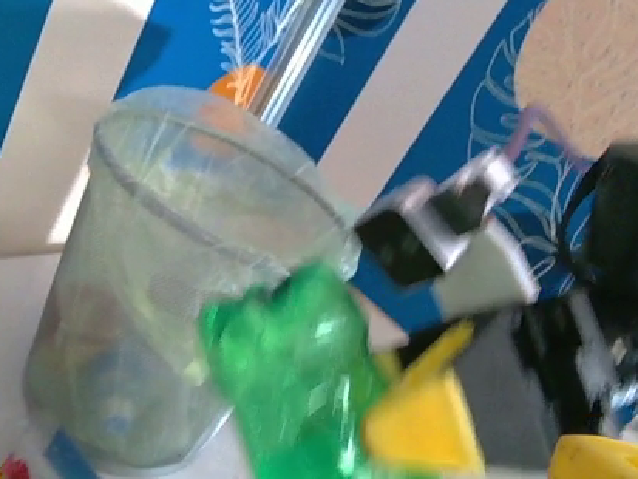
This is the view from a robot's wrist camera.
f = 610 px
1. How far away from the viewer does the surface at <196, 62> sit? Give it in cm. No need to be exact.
81 centimetres
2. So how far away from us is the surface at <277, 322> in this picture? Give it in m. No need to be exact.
0.21 metres
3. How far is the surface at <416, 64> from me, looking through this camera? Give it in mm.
847 millimetres
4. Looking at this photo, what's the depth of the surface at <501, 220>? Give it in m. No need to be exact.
0.80 metres
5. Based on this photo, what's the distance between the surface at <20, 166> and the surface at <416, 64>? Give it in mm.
534 millimetres
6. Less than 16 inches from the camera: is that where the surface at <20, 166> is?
no
